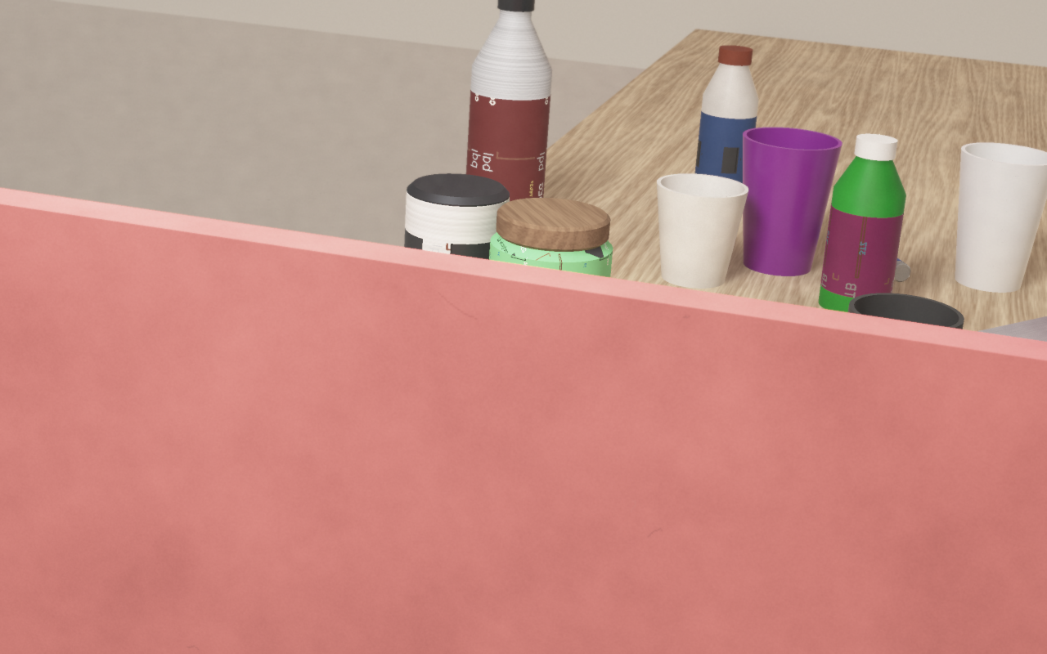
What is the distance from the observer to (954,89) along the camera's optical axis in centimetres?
213.4

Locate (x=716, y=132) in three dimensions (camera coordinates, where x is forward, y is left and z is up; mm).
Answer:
(1468, -174, 174)

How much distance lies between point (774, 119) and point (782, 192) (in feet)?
2.028

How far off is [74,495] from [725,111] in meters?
0.906

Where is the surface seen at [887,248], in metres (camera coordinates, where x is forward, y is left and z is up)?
(1.216, -0.271, 0.058)

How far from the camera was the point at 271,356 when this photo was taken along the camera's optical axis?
0.626 meters

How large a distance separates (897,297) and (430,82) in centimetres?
430.8

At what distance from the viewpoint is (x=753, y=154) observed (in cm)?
128.9

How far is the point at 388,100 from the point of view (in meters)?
4.919

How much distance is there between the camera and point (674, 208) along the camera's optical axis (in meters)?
1.250

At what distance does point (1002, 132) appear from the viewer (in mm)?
1896

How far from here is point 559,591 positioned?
0.623 meters

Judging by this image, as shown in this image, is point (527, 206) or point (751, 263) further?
point (751, 263)

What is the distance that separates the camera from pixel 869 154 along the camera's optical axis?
3.943 ft

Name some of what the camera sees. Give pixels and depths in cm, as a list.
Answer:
- bottle [864,226]: 120.7 cm

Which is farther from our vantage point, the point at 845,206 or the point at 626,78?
the point at 626,78

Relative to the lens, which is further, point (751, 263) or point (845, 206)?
point (751, 263)

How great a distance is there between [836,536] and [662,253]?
2.322 feet
